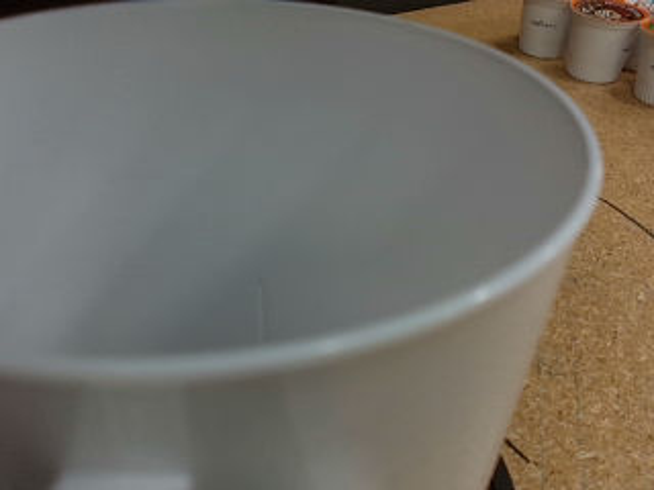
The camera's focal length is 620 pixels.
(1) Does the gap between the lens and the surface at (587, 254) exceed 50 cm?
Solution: No
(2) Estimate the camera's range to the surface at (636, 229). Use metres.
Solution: The camera is 0.279 m from the surface at (636, 229).
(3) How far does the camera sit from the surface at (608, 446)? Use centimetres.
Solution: It's about 18.5 cm away.
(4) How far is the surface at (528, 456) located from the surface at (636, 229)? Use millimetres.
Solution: approx 143 mm
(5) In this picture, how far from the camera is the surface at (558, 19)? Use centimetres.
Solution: About 43.1 cm.
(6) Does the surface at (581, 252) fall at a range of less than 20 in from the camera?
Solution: Yes
